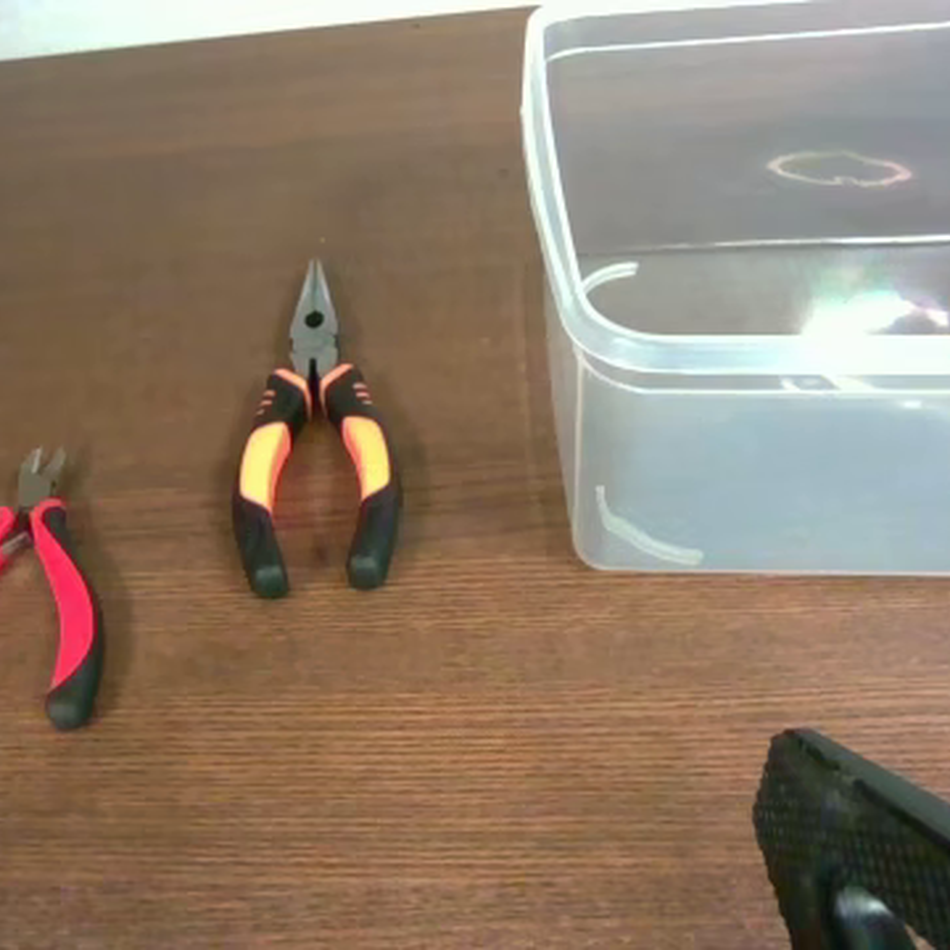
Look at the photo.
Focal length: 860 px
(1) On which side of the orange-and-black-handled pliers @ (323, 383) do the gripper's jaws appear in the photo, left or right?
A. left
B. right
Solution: B. right
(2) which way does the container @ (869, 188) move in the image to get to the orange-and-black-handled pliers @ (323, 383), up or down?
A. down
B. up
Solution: A. down
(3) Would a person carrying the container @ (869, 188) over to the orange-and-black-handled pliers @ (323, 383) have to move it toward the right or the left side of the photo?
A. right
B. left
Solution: B. left
